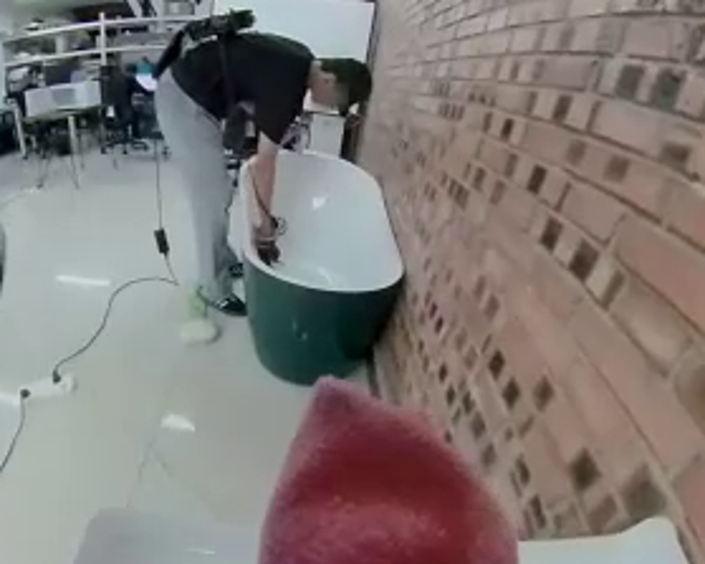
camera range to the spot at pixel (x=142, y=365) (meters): 1.37
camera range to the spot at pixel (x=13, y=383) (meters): 1.13
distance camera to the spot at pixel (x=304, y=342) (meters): 1.36
